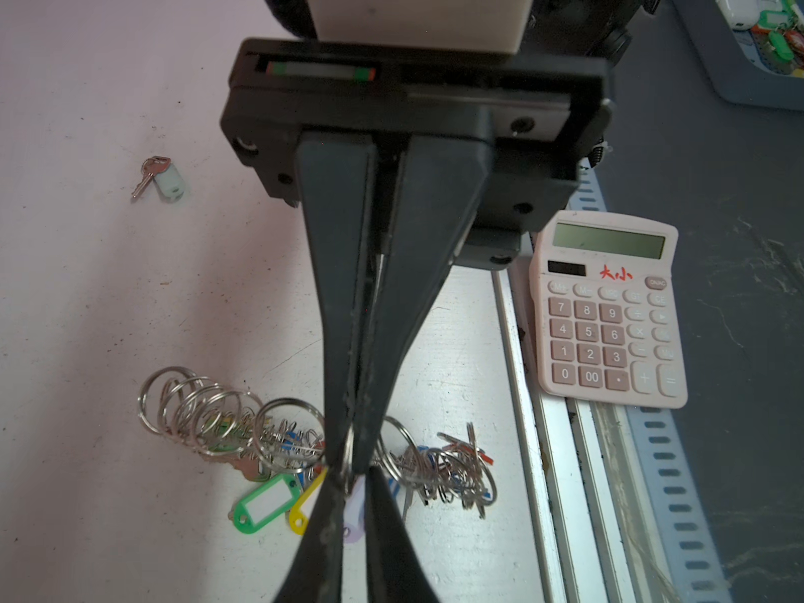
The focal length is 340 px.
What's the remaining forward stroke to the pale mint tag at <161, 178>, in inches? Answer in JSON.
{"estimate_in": 11.0}
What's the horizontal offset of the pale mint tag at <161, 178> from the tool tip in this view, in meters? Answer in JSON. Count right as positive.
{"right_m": -0.187}
